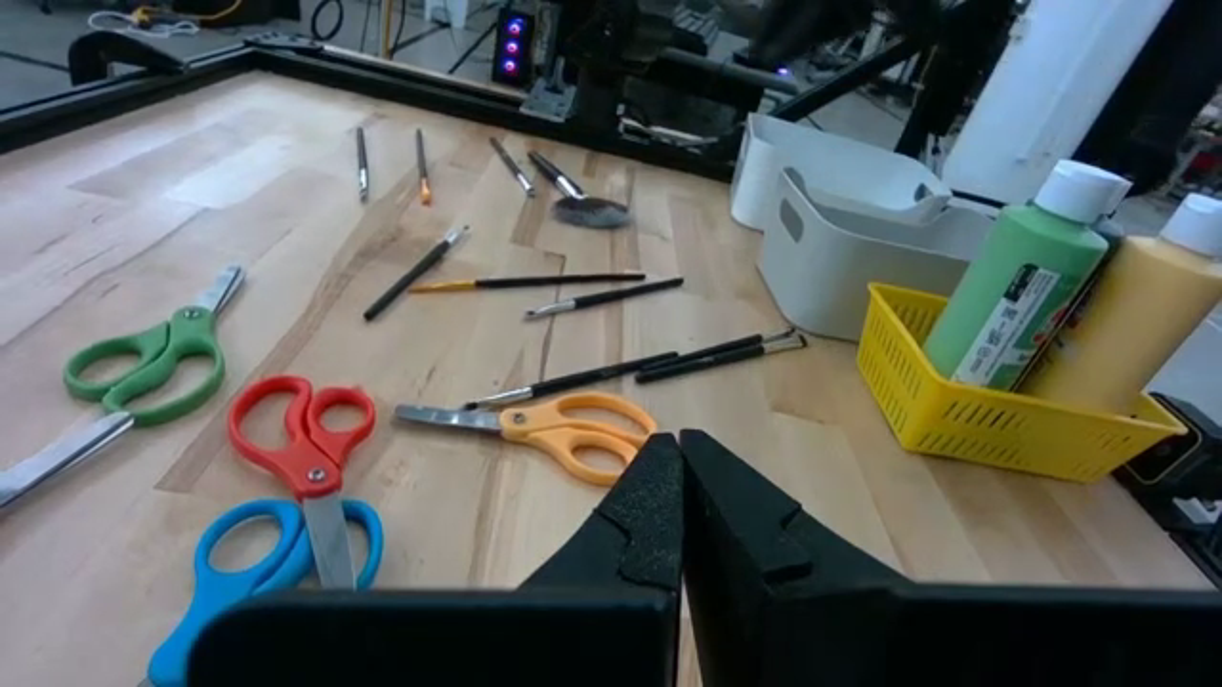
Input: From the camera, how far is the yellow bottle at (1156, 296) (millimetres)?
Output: Somewhere near 298 millimetres.
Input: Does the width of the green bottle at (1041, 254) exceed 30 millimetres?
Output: Yep.
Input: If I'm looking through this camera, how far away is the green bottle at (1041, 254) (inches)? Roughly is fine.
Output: Somewhere near 12 inches.
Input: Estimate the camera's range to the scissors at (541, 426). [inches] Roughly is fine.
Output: The camera is 11 inches from the scissors at (541, 426).
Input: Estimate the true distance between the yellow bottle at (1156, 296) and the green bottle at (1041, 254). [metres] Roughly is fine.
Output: Best guess: 0.06 metres.
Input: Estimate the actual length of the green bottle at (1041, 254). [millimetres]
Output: Approximately 118 millimetres.
